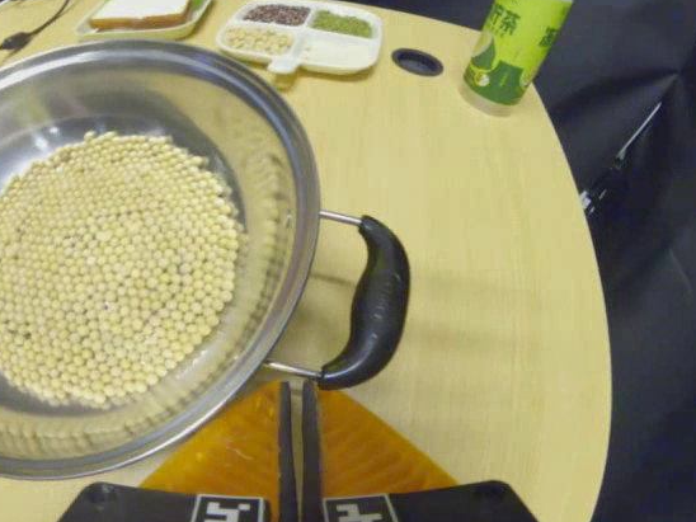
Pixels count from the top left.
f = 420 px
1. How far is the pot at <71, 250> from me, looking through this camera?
I'd say 7.8 in.
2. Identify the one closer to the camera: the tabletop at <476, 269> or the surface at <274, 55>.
the tabletop at <476, 269>
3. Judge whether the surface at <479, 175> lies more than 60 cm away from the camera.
No
